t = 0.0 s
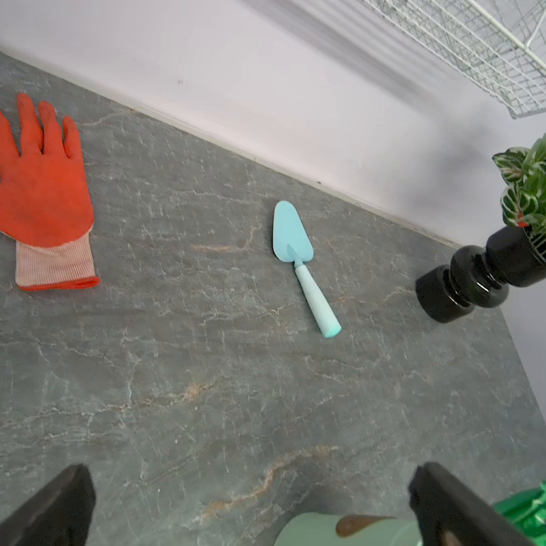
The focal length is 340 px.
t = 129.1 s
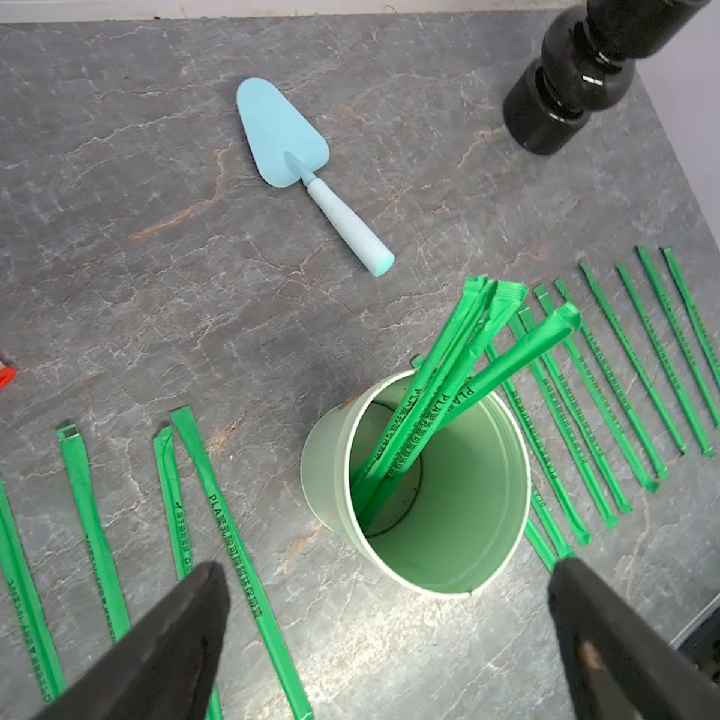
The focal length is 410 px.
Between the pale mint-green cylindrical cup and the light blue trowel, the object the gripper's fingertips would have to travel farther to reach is the light blue trowel.
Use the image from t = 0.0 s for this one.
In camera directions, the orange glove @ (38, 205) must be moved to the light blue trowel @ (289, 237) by 27.9 cm right, 0.7 cm down and 14.8 cm forward.
